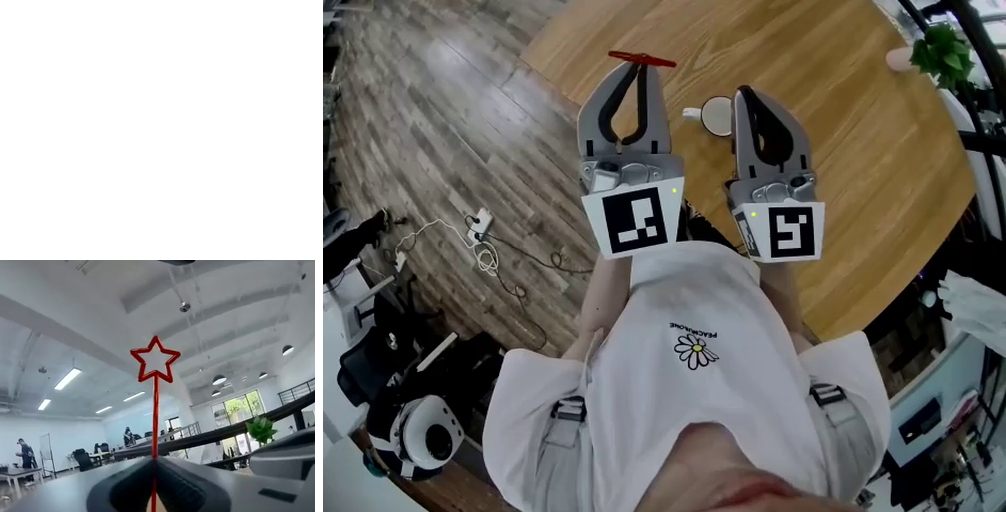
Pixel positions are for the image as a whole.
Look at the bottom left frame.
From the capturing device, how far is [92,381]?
418.1 cm

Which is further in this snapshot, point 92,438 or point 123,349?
point 92,438

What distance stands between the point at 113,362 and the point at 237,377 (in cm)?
653.0

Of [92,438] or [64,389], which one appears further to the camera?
[92,438]

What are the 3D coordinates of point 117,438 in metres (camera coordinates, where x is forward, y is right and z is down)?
(5.551, -2.087, 2.709)

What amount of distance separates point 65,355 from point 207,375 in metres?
6.040

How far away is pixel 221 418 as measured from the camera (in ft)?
17.823

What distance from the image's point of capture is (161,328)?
10.241ft

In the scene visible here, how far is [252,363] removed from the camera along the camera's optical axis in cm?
549.4

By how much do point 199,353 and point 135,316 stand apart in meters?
2.761

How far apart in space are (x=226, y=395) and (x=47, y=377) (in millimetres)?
7871

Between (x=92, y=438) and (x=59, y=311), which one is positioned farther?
(x=92, y=438)

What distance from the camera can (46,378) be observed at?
10.147ft

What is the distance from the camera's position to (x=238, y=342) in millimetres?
4134

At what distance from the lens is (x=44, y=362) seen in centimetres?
250.6

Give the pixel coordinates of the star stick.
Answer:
(155, 402)

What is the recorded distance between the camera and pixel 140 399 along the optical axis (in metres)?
6.036

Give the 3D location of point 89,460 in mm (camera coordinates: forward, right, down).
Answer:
(2828, -2071, 2252)
